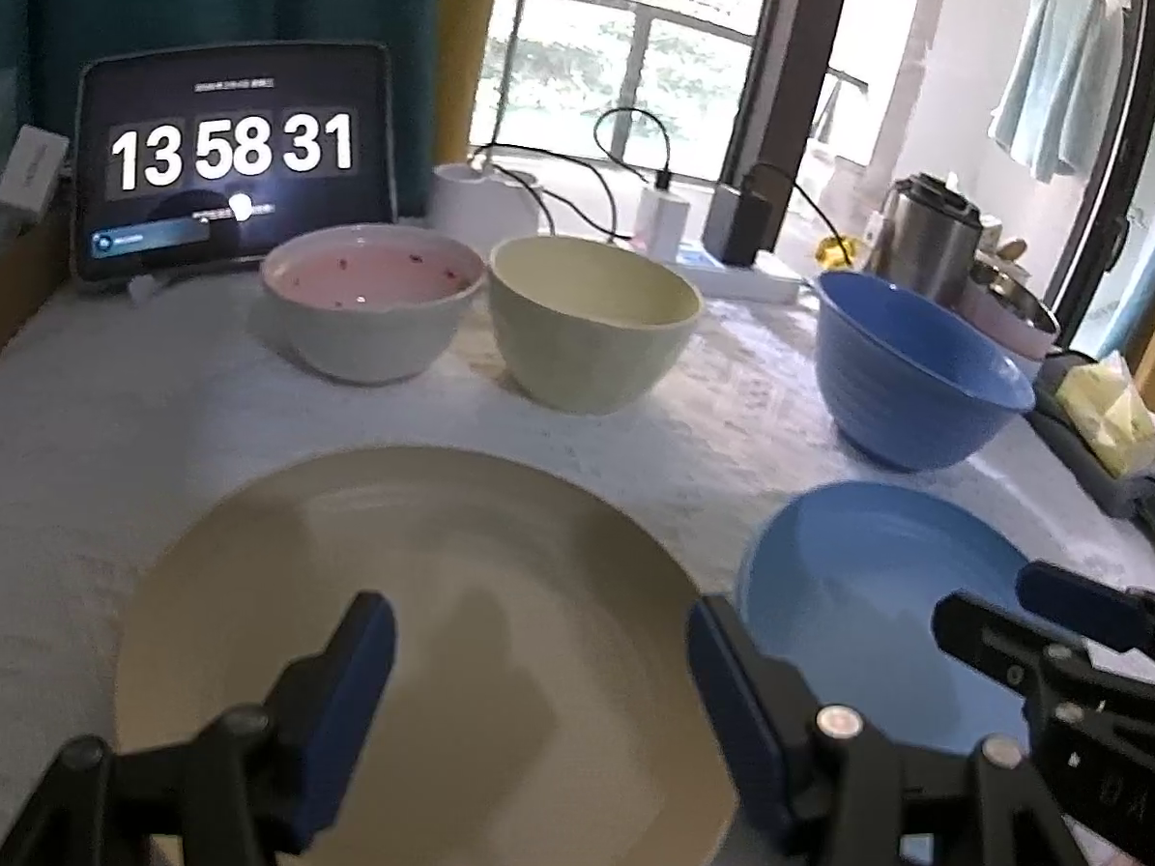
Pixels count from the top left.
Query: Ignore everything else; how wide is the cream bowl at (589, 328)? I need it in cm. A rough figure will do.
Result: 10 centimetres
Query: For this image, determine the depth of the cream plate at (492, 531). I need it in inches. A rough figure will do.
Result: 9 inches
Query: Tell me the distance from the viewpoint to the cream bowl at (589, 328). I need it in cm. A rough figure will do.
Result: 27 centimetres
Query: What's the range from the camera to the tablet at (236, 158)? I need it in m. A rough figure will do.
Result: 0.35 metres
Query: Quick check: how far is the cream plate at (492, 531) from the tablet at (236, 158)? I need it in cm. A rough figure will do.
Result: 34 centimetres
